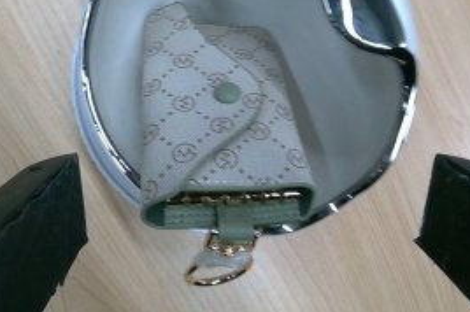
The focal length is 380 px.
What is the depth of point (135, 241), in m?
0.216
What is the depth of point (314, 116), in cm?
18.1
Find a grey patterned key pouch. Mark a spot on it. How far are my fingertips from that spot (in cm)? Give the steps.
Where the fingertips would meet: pixel (250, 167), depth ~ 11.2 cm
Grey patterned key pouch: pixel (227, 184), depth ~ 13.1 cm
Ahead = object depth - fingertip depth = 13.1 - 11.2 = 1.9 cm
Right of the fingertips ~ -0.7 cm
Down from the fingertips ~ 0.7 cm
Straight-line distance = sqrt(ahead**2 + right**2 + down**2) = sqrt(1.9**2 + (-0.7)**2 + 0.7**2) = 2.1 cm
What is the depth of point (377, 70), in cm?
14.4
